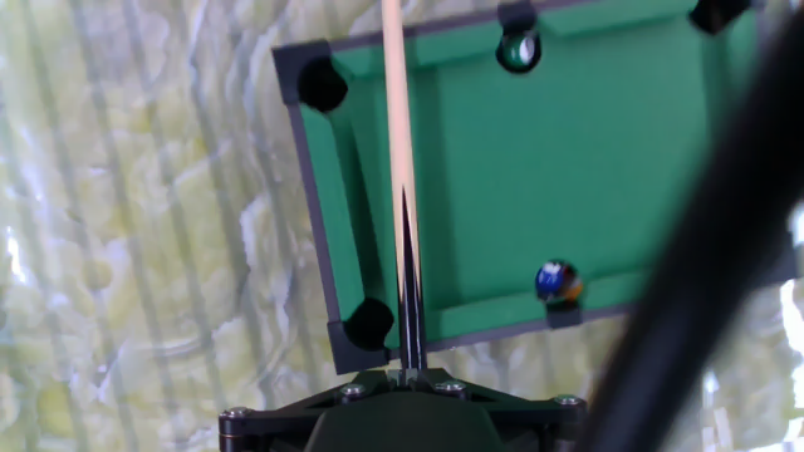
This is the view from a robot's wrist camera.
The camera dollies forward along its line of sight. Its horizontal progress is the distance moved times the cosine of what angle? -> 87 degrees.
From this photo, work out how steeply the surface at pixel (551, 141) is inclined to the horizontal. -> 2 degrees.
